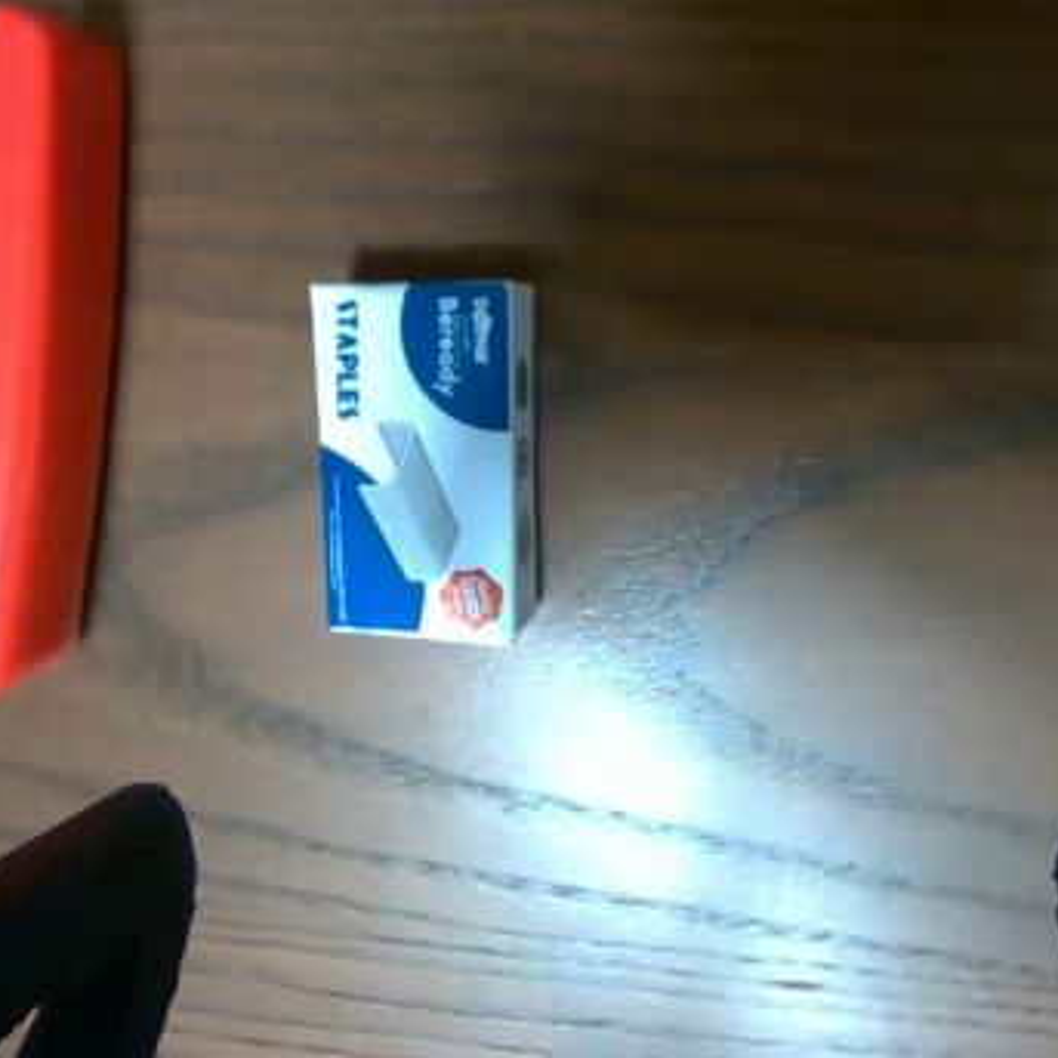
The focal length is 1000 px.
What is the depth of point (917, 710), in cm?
15.4
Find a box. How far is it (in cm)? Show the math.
Location: (424, 343)
Opposite edges: (422, 282), (427, 636)
Apparent size = √((427 - 422)² + (636 - 282)²) = 354 px
Physical size ≈ 5.1 cm
Depth = focal length · physical size / apparent size = 1000 · 5.1 / 354 = 14.4 cm
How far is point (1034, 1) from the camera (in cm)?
13.6
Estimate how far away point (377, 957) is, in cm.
17.6
